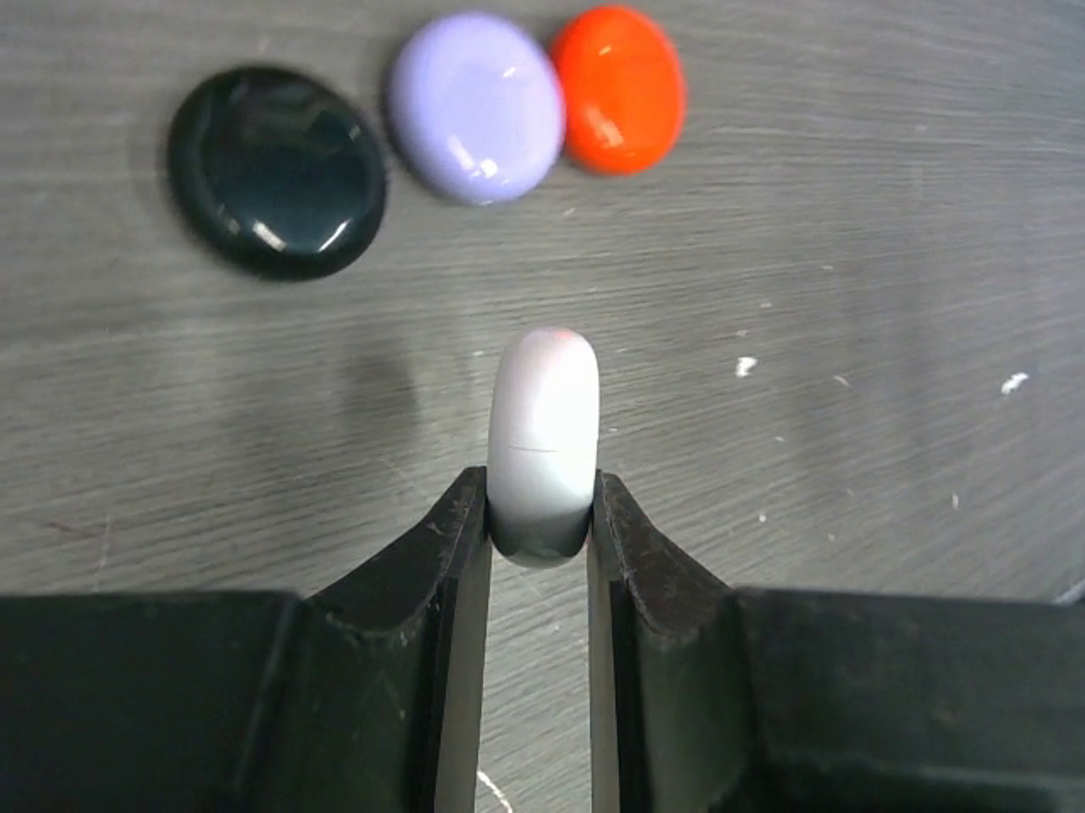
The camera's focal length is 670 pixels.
A gripper closing on the white earbud seen at 545,410 needs an opening of about 0.8 inches.
The true length of the white earbud seen at 545,410, not its pixel size, is 1.8 inches.
The white earbud seen at 545,410 appears at a camera distance of 4.6 inches.
